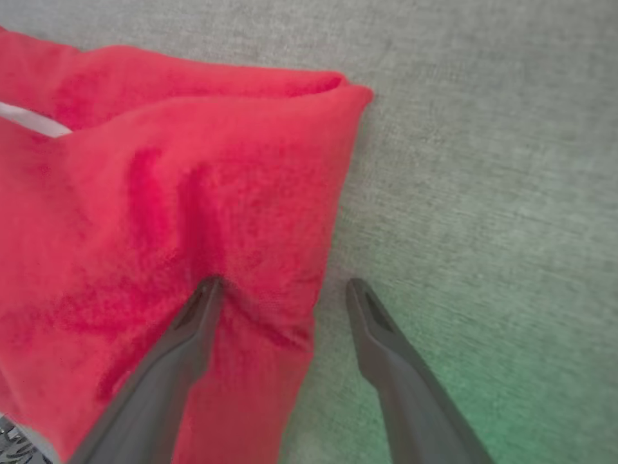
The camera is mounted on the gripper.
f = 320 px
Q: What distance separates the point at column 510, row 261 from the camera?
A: ~9.0cm
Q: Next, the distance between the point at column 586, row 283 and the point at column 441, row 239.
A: ~3.7cm
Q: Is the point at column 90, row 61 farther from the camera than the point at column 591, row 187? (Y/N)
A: Y
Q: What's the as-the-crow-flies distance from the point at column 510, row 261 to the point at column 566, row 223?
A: ~1.7cm
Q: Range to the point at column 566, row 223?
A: ~8.8cm
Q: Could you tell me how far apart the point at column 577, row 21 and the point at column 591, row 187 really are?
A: ~4.7cm
